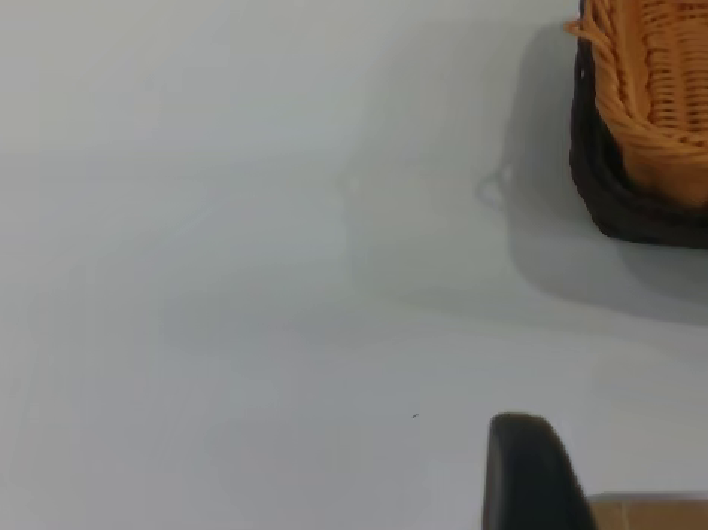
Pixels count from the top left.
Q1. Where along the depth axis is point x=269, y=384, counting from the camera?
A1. 48.0 centimetres.

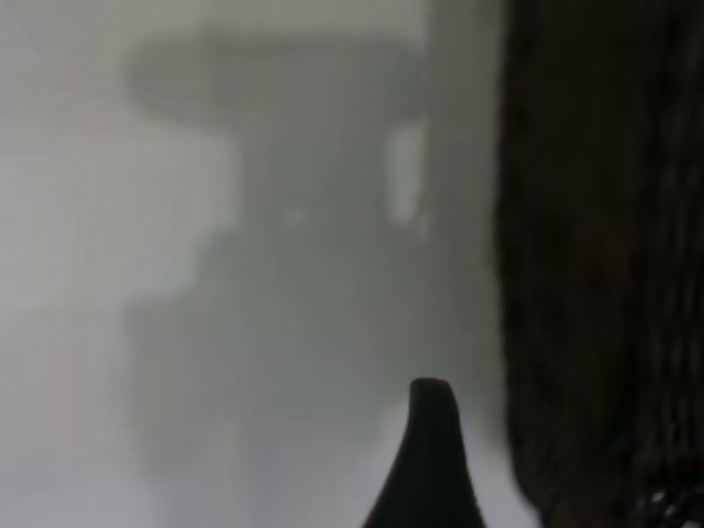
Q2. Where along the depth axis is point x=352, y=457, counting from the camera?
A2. 24.9 centimetres.

